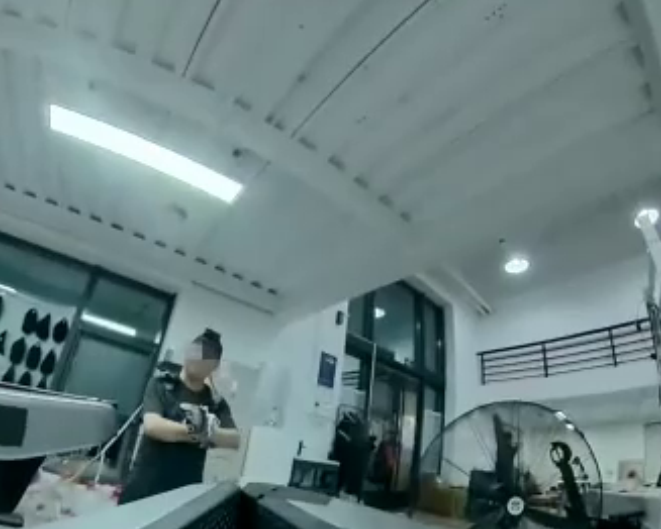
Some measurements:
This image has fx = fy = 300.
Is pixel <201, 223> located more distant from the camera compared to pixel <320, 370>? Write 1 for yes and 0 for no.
0
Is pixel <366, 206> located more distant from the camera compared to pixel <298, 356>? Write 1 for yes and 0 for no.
0
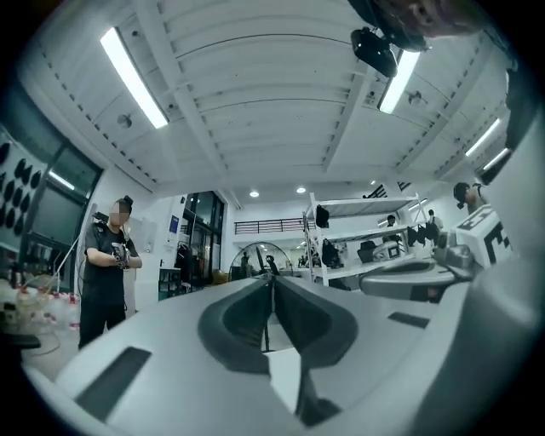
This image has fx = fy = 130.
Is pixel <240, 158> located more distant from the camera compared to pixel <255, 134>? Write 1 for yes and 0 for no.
1
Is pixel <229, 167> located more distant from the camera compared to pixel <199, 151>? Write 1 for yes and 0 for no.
1
